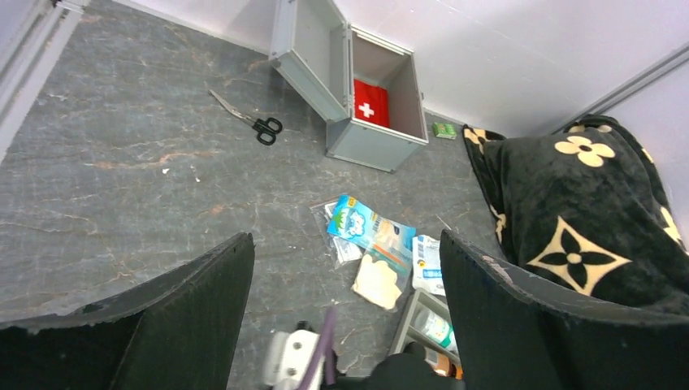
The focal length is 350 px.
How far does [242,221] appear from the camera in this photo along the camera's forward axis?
0.550 metres

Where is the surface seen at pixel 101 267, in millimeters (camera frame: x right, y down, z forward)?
(-316, 91, 442)

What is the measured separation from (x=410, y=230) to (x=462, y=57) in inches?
16.35

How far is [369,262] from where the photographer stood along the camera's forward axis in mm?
605

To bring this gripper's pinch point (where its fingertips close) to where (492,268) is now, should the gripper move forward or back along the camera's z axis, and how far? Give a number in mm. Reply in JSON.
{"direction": "back", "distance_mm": 49}

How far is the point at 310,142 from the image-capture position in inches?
26.75

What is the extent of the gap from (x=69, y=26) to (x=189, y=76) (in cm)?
19.1

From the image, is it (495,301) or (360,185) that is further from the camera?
(360,185)

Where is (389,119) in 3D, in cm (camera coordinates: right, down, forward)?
(8.8, -17.3, 78.6)

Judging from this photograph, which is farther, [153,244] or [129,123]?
[129,123]

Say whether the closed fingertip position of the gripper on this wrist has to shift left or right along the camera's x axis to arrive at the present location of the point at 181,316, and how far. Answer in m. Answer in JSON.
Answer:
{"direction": "left", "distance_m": 0.039}

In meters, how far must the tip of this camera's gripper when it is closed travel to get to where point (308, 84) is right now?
0.416

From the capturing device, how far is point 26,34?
0.541 metres

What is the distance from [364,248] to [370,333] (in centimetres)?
14.0

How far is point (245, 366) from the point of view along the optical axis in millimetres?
465

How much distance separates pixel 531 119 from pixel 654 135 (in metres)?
0.269

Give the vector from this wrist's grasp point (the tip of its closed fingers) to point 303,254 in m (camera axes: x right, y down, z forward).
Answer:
(-0.074, 0.077, 0.423)

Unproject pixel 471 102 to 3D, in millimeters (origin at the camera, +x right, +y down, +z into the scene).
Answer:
(316, -243, 909)

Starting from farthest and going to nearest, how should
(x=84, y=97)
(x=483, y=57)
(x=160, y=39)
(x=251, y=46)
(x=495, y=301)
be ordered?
(x=483, y=57), (x=251, y=46), (x=160, y=39), (x=84, y=97), (x=495, y=301)

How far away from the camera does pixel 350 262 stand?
23.70 inches

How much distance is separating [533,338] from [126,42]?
73.6 centimetres

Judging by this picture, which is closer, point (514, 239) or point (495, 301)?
point (495, 301)

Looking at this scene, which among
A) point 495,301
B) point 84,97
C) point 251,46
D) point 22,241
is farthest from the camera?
point 251,46

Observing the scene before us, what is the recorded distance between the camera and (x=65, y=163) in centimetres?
47.6

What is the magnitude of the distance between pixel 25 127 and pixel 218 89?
280mm

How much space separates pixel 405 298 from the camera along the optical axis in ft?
2.029

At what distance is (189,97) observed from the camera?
605 millimetres
